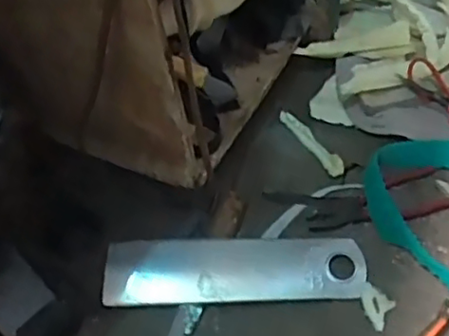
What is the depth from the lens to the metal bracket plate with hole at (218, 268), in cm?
75.2
